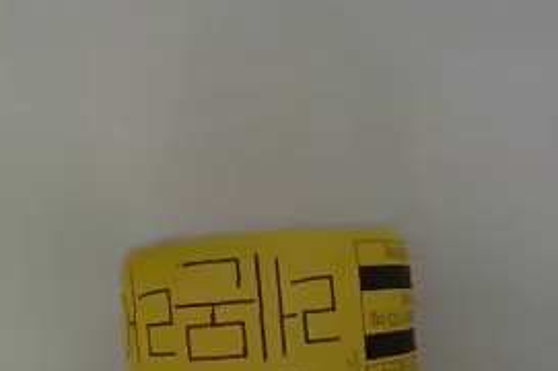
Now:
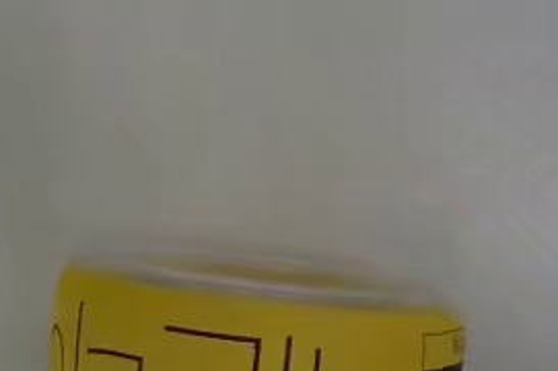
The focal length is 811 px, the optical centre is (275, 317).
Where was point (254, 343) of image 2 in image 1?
[234, 261]
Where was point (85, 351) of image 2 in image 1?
[137, 299]
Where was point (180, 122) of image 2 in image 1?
[203, 163]
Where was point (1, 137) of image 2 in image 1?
[83, 202]
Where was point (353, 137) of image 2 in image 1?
[326, 144]
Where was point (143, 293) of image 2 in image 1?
[164, 248]
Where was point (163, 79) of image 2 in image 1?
[186, 136]
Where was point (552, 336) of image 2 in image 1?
[506, 258]
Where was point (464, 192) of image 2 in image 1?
[415, 165]
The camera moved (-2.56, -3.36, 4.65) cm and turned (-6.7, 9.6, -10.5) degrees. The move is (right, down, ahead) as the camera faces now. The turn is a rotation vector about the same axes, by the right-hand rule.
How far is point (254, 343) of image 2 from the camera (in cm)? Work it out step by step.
Match in image 1: (234, 261)
Lens distortion: small
Without the rotation = (234, 261) rotated by (6.7, -9.6, 10.5) degrees = (115, 143)
Shift in y = 143 − 343 = -200 px
Pixels from centre = 143 − 317 = -174 px
Depth = (focal length × move down − pixels from centre × move ahead) / shift = (811 × (-3.36) − (-174) × 4.65) / (-200) = (-2724.96 − (-809.1)) / (-200) = -1915.86 / (-200) = 9.6 cm
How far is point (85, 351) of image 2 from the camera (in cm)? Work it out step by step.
Match in image 1: (137, 299)
Lens distortion: small
Without the rotation = (137, 299) rotated by (6.7, -9.6, 10.5) degrees = (5, 162)
Shift in y = 162 − 351 = -189 px
Pixels from centre = 162 − 317 = -155 px
Depth = (focal length × move down − pixels from centre × move ahead) / shift = (811 × (-3.36) − (-155) × 4.65) / (-189) = (-2724.96 − (-720.75)) / (-189) = -2004.21 / (-189) = 10.6 cm
